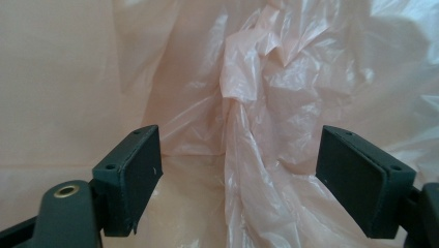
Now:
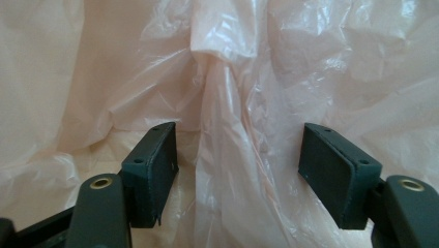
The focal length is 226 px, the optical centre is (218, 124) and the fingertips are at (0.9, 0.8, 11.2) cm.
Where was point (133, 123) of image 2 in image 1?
[173, 150]
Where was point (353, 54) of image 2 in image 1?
[323, 103]
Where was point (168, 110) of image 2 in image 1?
[198, 139]
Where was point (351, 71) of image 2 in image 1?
[322, 115]
